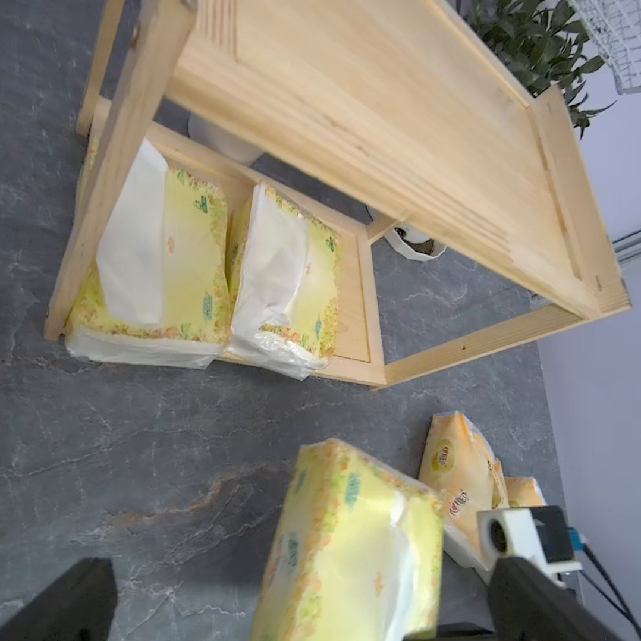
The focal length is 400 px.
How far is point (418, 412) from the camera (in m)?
0.474
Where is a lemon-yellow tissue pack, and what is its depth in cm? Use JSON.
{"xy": [351, 581], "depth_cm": 20.4}
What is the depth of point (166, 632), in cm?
25.8
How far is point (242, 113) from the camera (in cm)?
11.8
